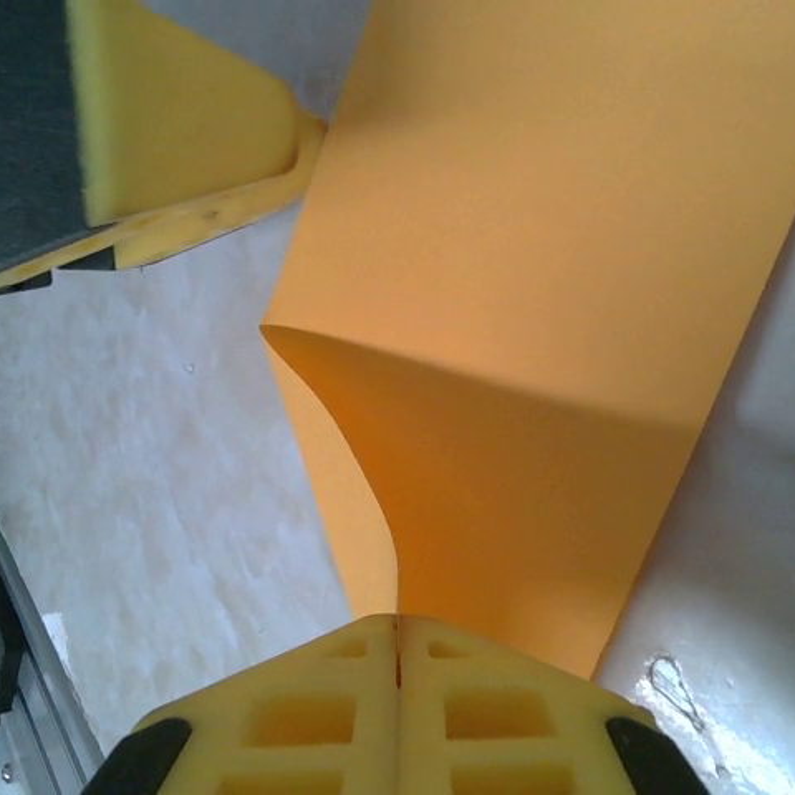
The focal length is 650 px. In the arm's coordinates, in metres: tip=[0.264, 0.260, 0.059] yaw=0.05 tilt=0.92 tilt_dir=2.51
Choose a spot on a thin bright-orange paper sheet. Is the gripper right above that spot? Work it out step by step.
Thin bright-orange paper sheet: pixel (573, 249)
Where the gripper would land: (563, 599)
Gap right in the picture ≈ 0.005 m
Gap up in the picture ≈ 0.068 m
Picture right, in the arm's axes = (cos(yaw), sin(yaw)) = (cos(0.05), sin(0.05)) = (0.999, 0.050)
Picture up, in the arm's axes = (-sin(yaw), cos(yaw)) = (-0.050, 0.999)
Move = gap right * picture right + gap up * picture up = 0.005 * (0.999, 0.050) + 0.068 * (-0.050, 0.999) = (0.002, 0.068) m
New position = tip + move = (0.264, 0.260) + (0.002, 0.068) = (0.266, 0.328) m
Distance to move = sqrt(0.002^2 + 0.068^2) = 0.068 m
Lined up (within 0.02 m)? 0.068 >= 0.02, so no
